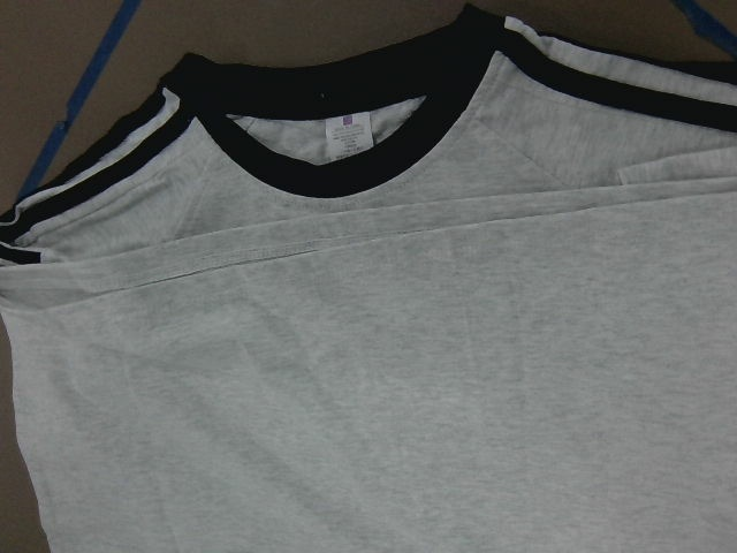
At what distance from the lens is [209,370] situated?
348 millimetres

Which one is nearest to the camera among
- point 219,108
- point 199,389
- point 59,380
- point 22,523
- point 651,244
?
point 651,244

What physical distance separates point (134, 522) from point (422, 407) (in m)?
0.238

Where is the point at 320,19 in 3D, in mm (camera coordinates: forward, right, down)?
(291, -27, -140)

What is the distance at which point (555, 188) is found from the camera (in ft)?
0.907

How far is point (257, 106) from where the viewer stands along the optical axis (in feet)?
1.006

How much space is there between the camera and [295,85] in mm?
299

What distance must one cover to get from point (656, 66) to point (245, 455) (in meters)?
0.325

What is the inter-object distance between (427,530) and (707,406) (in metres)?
0.173

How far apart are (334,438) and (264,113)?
0.201m

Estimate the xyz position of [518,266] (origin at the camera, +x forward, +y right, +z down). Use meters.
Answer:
(0.287, 0.080, -0.004)

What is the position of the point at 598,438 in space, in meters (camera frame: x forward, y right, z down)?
(0.292, 0.125, 0.090)

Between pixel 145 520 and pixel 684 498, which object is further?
pixel 145 520

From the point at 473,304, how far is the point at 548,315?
40 millimetres

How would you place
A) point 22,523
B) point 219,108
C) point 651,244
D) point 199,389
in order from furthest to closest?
1. point 22,523
2. point 199,389
3. point 219,108
4. point 651,244

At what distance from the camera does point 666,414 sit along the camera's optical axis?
281mm

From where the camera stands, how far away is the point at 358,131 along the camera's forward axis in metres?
0.295

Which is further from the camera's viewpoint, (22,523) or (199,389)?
(22,523)

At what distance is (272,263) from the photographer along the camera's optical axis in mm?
323

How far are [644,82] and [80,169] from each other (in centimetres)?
33.4

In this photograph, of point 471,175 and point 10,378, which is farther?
point 10,378

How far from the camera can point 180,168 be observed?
327 millimetres

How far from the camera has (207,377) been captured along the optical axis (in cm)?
34.9
